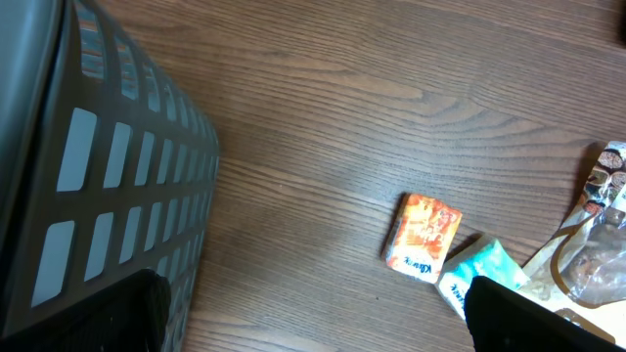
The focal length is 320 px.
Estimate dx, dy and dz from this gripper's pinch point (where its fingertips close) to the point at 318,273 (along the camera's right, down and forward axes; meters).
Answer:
(0.004, 0.067, 0.239)

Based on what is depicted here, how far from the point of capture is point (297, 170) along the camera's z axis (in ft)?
1.102

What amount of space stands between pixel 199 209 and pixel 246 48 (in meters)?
0.177

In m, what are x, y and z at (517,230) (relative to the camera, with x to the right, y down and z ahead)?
(0.212, 0.055, 0.329)

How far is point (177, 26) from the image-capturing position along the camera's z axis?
13.39 inches

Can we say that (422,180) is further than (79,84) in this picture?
Yes

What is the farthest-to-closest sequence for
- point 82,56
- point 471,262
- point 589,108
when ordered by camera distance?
point 589,108 > point 471,262 > point 82,56

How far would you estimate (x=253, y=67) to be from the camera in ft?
1.108

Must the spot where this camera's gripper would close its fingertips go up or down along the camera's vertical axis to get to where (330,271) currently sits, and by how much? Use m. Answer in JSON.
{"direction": "down", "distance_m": 0.065}

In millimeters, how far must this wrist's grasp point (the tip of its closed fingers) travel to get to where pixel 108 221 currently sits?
88

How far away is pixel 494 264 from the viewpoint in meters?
0.296

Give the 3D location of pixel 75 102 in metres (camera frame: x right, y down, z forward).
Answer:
(-0.072, -0.023, 0.094)

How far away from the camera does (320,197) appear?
0.335 metres

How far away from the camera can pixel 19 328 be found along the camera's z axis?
0.088m

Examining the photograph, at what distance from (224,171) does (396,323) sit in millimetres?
242

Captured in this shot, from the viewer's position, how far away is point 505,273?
0.294 meters

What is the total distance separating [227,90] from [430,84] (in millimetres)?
215

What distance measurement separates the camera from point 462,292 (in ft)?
0.995

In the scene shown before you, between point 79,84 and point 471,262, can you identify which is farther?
point 471,262

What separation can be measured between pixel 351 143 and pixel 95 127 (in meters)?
0.254

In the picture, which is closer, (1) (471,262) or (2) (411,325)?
(1) (471,262)

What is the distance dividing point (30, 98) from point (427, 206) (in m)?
0.294

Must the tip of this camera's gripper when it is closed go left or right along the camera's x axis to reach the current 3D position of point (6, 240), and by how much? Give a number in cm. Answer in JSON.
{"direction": "left", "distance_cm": 7.8}

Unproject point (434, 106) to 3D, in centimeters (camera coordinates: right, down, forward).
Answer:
(12.6, -7.5, 33.3)

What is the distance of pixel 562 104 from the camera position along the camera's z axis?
33.0 centimetres

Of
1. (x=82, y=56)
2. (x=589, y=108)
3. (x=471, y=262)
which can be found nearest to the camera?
(x=82, y=56)

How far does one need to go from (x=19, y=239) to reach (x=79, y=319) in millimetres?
36
